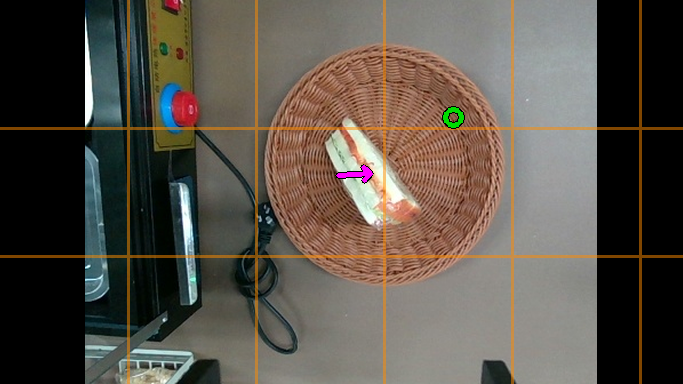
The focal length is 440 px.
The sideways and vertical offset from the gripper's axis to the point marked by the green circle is 0.098 m to the right and 0.121 m up.
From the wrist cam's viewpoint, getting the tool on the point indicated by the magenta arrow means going up.
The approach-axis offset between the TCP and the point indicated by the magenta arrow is 0.346 m.
